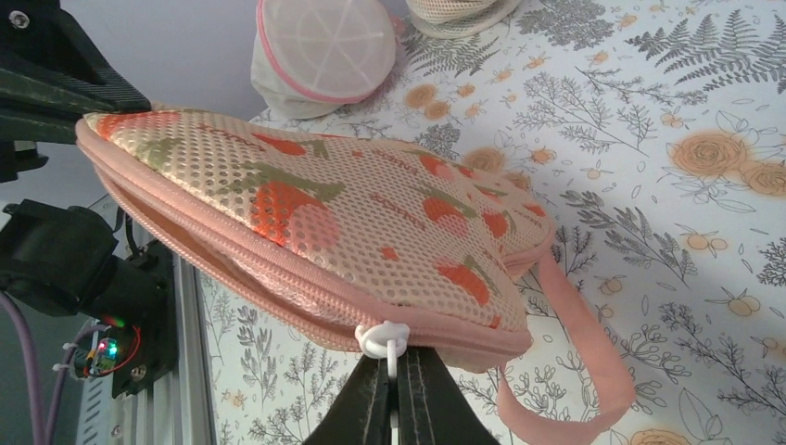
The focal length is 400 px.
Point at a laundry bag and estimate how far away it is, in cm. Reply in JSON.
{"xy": [323, 59], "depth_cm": 47.2}
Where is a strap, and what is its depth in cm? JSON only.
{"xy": [574, 314], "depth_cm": 26.4}
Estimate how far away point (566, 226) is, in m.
0.305
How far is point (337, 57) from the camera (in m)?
0.478
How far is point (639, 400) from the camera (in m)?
0.228
